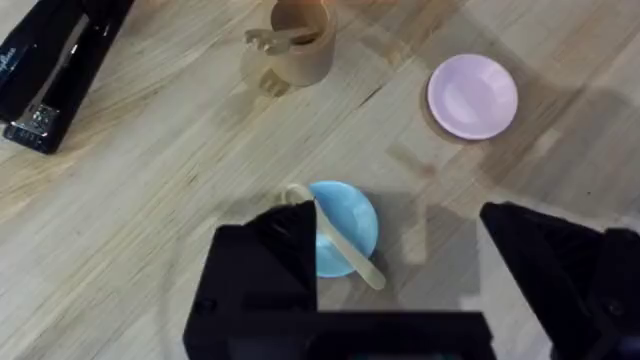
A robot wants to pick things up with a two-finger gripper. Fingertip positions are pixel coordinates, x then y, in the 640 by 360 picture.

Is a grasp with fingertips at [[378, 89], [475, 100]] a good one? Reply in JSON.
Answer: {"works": false, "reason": "slips"}

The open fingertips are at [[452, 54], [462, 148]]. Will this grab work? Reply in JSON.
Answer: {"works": true}

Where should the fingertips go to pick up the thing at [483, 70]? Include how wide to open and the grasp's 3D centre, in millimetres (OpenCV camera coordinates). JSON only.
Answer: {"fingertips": [[432, 66], [504, 135]], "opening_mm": 90, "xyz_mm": [137, -76, 331]}

